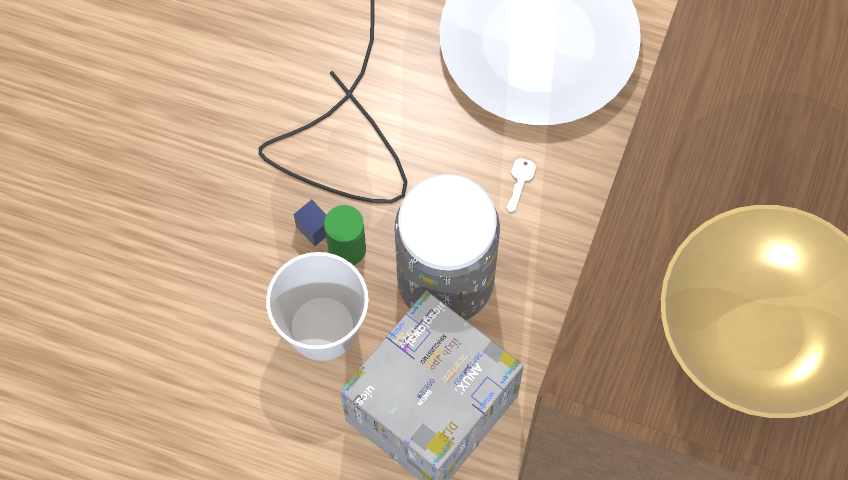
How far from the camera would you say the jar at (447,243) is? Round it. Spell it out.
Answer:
one hundred thirty-six centimetres
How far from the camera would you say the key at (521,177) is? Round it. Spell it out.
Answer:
one hundred fifty-three centimetres
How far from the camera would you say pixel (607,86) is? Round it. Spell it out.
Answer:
one hundred fifty-five centimetres
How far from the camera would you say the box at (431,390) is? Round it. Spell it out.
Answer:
one hundred thirty-seven centimetres
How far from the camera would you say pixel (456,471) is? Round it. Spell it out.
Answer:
one hundred forty-four centimetres
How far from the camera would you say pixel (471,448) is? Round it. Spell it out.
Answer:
one hundred forty-three centimetres
